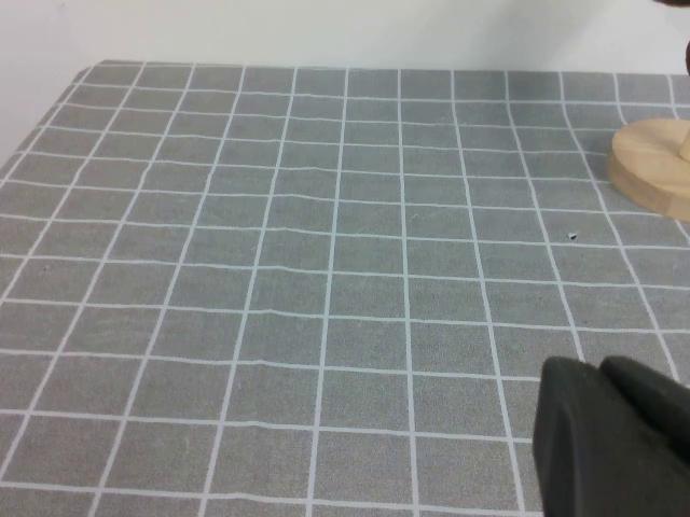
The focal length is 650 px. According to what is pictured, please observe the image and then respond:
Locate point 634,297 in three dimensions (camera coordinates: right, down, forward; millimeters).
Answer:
(179, 19, 398)

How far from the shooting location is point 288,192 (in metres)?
0.48

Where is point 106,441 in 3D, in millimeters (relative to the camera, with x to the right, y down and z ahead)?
(-111, 84, 315)

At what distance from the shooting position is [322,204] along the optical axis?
1.539 feet

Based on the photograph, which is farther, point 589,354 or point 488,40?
point 488,40

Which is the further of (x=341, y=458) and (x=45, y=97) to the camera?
(x=45, y=97)

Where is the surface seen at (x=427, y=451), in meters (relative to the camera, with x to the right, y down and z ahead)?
(0.043, 0.088, 0.313)

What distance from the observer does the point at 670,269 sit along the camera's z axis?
417mm

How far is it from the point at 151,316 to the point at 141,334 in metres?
0.01

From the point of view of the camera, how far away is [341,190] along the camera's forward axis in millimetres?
484

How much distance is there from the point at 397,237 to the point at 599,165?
186 millimetres

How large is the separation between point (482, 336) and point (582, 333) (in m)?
0.06

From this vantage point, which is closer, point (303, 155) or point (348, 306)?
point (348, 306)

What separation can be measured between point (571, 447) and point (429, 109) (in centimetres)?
52.0

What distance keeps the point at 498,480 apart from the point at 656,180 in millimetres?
272

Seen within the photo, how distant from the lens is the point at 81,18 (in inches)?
23.70

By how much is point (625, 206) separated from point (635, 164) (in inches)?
1.31

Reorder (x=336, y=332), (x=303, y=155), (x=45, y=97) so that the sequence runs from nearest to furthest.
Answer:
(x=336, y=332) < (x=303, y=155) < (x=45, y=97)

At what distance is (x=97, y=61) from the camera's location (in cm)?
63.0

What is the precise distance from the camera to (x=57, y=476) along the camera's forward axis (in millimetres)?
301

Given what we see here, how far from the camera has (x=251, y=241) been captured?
1.429 feet

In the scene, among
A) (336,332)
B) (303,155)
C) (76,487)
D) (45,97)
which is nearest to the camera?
(76,487)

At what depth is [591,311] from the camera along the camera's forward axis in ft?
1.27
